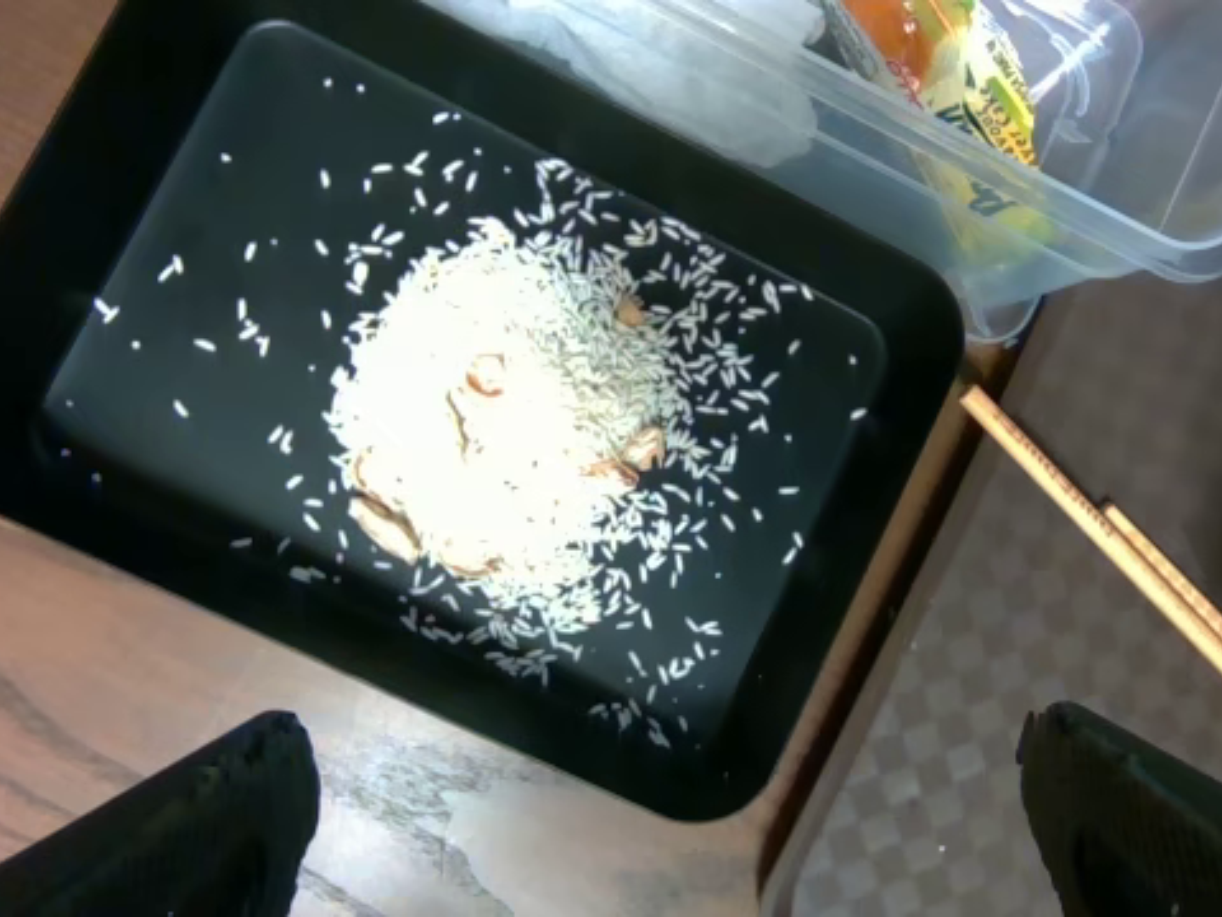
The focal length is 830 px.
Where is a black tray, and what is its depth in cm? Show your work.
Pixel: (42, 431)
Opposite edges: (26, 174), (867, 564)
Span in the image = sqrt((867 - 26)^2 + (564 - 174)^2) = 927 px
Actual span ≈ 27.5 cm
Depth = focal length * actual span / span in the image = 830 * 27.5 / 927 = 24.6 cm
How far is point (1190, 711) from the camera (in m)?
0.30
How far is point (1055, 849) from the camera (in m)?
0.09
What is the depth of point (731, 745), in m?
0.28
